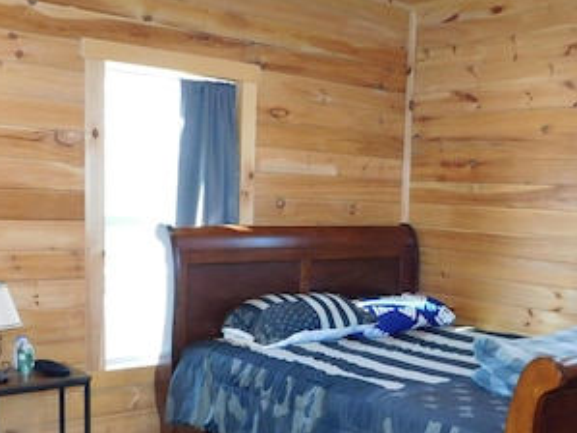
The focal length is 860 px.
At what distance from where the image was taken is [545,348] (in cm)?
284

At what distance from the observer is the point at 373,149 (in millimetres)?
4827

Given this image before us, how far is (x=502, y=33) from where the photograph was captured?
4.43m

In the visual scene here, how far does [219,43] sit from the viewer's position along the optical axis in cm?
421

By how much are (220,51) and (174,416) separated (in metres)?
1.71

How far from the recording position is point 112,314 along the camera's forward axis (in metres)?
4.07

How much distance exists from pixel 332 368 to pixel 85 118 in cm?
152

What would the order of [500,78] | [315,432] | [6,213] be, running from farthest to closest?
[500,78], [6,213], [315,432]

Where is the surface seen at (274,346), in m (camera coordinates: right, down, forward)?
(-0.06, 0.56, 3.66)

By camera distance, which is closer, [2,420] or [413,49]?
[2,420]

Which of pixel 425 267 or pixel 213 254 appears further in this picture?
pixel 425 267

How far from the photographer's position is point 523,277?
425 cm

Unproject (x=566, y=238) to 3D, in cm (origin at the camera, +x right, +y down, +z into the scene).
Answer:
(135, 10, 405)

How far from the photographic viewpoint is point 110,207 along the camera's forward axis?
405cm

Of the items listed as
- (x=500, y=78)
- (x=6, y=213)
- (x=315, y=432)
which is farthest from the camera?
(x=500, y=78)

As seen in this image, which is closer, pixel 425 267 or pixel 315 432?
pixel 315 432

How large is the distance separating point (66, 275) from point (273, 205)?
110 centimetres

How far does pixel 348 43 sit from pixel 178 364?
1.95m

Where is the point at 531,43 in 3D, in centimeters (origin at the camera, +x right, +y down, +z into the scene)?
(122, -86, 427)

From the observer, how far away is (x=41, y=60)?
12.3ft

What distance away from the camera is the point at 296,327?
3.79 m

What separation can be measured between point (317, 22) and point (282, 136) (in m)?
0.63

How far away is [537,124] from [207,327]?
1.90 metres
